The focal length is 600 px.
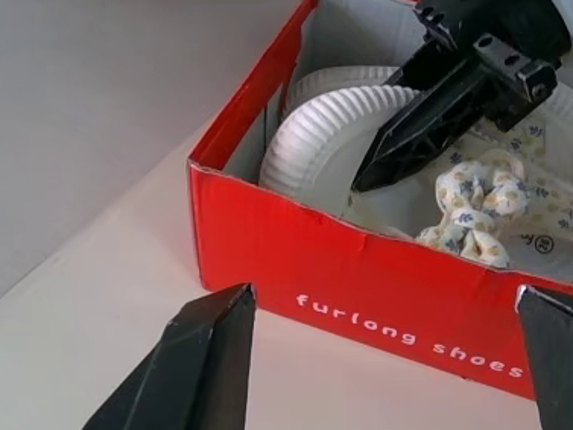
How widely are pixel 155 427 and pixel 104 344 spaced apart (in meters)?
0.198

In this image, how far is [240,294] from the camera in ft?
0.299

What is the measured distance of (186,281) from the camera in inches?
10.67

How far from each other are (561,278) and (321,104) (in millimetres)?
126

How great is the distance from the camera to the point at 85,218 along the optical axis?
297 millimetres

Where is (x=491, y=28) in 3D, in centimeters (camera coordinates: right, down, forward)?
(8.1, -7.4, 23.8)

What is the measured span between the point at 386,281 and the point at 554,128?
4.55 inches

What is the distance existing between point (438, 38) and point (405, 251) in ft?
0.330

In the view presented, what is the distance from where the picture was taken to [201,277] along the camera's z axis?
267 millimetres

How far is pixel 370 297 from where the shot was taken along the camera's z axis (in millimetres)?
233

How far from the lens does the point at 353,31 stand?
313 mm

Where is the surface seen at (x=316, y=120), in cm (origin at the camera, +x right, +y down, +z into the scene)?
(1.3, -3.8, 24.6)

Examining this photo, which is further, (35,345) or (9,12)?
(9,12)

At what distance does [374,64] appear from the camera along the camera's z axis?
31.8cm

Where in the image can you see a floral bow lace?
(473, 198)

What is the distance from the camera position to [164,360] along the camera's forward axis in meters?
0.071

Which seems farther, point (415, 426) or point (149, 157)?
point (149, 157)
